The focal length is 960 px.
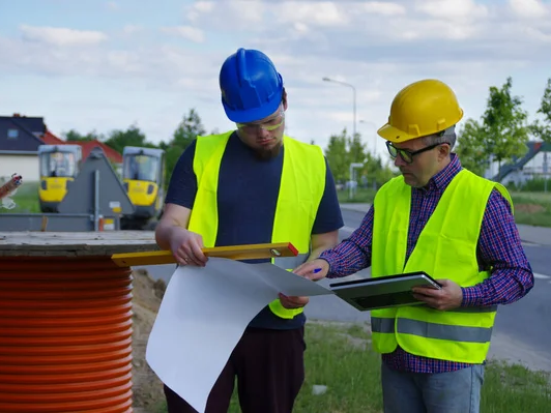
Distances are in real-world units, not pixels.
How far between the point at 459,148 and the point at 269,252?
39.9 m

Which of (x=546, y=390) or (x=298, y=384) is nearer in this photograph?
(x=298, y=384)

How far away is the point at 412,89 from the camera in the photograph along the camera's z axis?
11.8 ft

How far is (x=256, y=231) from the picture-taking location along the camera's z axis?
147 inches

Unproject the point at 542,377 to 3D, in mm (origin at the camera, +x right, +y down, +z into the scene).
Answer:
(2138, 1370, 7723)

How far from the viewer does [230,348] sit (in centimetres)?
354

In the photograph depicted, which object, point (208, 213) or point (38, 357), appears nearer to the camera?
point (208, 213)

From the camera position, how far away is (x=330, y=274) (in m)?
3.73

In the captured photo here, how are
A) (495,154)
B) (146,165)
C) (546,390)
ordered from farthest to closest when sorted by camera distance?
(495,154), (146,165), (546,390)

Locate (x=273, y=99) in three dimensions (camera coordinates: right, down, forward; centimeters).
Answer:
(-1, -40, 361)

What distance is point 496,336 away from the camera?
423 inches

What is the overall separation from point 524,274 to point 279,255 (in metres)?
0.89

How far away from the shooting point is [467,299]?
3319 millimetres

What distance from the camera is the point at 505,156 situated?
37.2 m

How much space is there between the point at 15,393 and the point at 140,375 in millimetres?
2753

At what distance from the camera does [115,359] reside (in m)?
4.69

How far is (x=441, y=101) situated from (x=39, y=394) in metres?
2.31

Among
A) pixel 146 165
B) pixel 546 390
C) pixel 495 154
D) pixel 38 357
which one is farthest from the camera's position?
pixel 495 154

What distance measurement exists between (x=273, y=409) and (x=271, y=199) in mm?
822

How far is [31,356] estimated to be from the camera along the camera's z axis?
444cm

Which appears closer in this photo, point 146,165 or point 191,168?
point 191,168

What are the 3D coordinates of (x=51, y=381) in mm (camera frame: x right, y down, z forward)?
(-1037, 809, 4467)

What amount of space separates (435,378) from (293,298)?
577 millimetres
